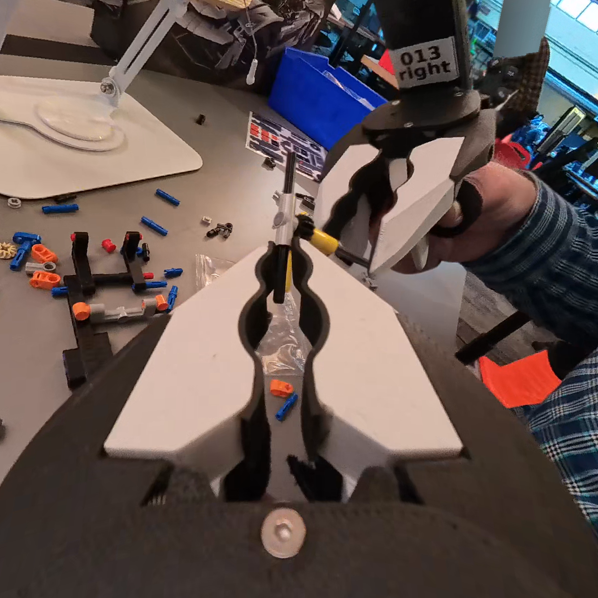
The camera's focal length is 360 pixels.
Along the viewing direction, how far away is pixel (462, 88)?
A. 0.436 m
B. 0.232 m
B.
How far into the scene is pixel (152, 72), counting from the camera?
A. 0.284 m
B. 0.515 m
B.
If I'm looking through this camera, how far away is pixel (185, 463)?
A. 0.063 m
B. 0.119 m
A.
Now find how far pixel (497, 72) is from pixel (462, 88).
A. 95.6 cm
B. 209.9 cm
B.
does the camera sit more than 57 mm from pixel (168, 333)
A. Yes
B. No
A.
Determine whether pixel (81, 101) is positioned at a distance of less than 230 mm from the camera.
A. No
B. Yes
A.
